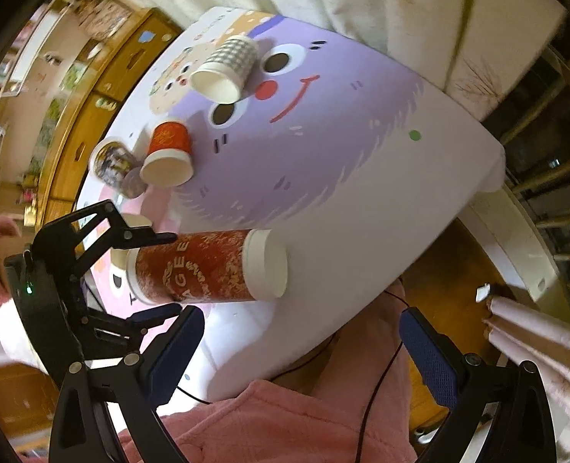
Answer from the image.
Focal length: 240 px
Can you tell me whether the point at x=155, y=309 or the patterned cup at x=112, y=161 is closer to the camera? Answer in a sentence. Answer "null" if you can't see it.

Of the point at x=155, y=309 and the patterned cup at x=112, y=161, the shallower in depth is the point at x=155, y=309.

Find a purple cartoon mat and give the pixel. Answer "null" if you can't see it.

x=311, y=134

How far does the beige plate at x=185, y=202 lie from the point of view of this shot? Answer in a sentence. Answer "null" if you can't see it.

null

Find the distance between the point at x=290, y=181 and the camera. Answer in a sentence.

Measured from the camera, the point at x=290, y=181 is 272 mm away.

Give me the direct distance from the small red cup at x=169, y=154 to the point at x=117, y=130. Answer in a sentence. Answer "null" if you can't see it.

The estimated distance from the point at x=117, y=130 to the small red cup at x=169, y=154 is 395 mm.

